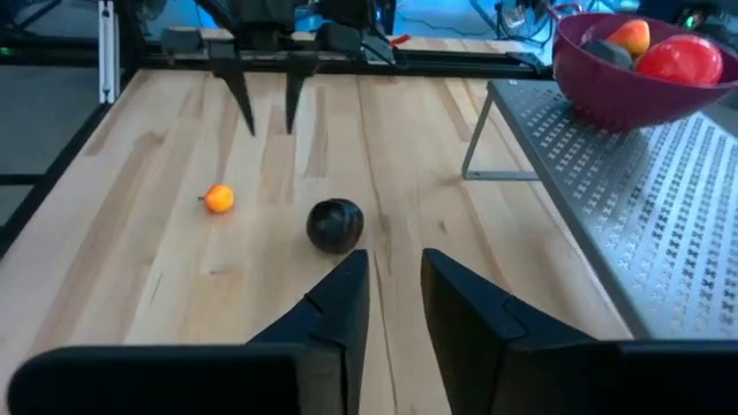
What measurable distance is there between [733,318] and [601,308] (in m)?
0.16

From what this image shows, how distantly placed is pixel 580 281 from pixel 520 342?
1.331 feet

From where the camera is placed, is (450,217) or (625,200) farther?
(450,217)

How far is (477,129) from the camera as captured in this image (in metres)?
0.45

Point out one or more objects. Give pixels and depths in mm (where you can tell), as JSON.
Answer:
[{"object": "red ball", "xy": [680, 58], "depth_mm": 287}, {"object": "purple bowl", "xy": [629, 69]}, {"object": "small orange fruit", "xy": [219, 198], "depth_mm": 416}]

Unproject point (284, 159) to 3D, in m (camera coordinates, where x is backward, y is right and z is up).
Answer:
(-0.507, -0.110, 0.065)

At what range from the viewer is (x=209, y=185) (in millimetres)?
461

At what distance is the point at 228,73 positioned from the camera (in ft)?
1.13

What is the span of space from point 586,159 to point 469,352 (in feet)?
1.03

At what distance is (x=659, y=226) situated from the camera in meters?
0.27

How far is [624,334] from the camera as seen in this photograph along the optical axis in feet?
1.18

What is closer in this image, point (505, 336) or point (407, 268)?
point (505, 336)

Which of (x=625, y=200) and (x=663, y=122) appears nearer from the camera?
(x=625, y=200)

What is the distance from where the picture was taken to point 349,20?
1.960 ft

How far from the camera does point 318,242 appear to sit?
37.1 centimetres

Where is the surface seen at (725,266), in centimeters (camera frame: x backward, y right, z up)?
(-25.1, 24.4, -4.0)

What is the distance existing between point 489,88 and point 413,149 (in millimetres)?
155

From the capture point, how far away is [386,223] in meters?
0.44
